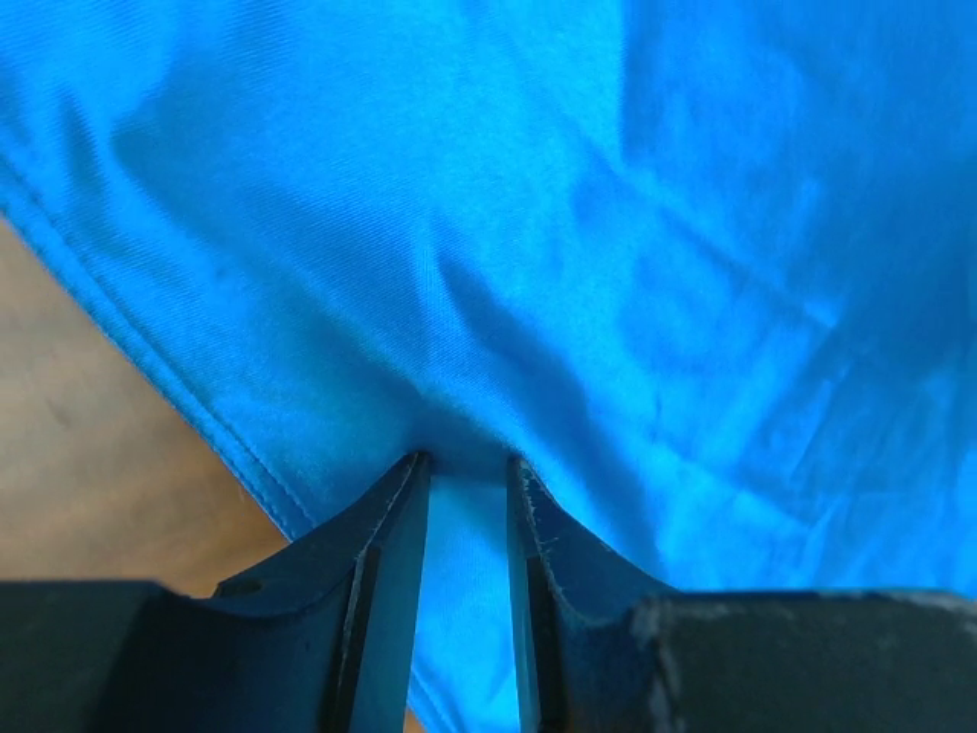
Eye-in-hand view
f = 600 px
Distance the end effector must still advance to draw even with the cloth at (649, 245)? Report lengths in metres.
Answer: The cloth at (649, 245) is 0.047 metres ahead.
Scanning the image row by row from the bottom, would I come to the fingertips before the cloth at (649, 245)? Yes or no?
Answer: Yes.
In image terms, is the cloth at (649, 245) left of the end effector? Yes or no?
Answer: no
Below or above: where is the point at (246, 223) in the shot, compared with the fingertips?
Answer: In the shot, the point at (246, 223) is above the fingertips.
